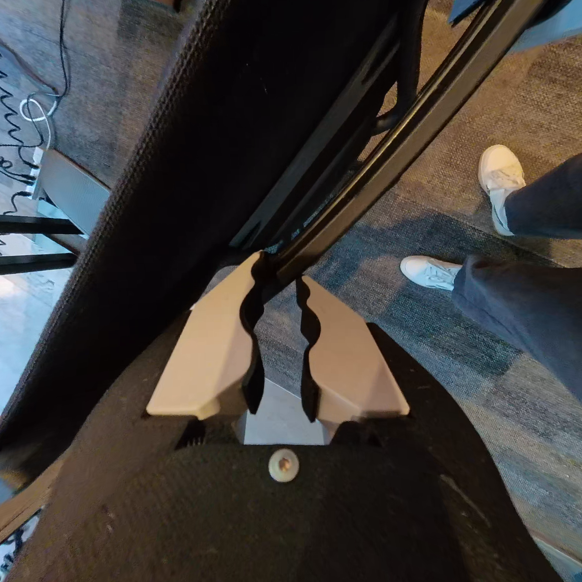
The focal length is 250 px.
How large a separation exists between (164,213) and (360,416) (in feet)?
0.299

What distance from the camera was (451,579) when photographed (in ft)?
0.124

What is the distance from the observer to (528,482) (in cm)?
102.8

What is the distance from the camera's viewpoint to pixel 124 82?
3.615 feet

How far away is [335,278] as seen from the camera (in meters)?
1.047

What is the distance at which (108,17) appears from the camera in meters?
1.059

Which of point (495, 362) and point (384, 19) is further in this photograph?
point (495, 362)

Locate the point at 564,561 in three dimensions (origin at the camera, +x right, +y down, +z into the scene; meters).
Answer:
(1.136, 1.124, 1.059)

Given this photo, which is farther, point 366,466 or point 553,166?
point 553,166

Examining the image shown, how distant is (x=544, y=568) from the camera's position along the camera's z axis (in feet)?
0.136

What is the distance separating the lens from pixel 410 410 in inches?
2.55

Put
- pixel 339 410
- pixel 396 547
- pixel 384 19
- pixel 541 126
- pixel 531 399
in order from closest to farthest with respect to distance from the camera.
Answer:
pixel 396 547 < pixel 339 410 < pixel 384 19 < pixel 541 126 < pixel 531 399

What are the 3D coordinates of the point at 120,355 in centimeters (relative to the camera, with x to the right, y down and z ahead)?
(-8.3, 3.1, 12.2)

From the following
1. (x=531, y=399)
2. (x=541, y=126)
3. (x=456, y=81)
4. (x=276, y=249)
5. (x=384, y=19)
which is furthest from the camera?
(x=531, y=399)

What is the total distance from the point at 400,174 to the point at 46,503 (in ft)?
0.486

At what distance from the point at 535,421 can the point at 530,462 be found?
0.614 feet

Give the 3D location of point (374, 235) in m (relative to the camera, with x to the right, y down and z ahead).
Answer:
(0.318, -0.214, 0.975)

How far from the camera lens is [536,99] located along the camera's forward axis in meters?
0.781

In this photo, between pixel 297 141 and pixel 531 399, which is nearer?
pixel 297 141

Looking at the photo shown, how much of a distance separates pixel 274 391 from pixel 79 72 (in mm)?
1727

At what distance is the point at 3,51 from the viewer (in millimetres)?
1214

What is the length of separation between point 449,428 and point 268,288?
0.315 ft

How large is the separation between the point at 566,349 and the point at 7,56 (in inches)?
89.68
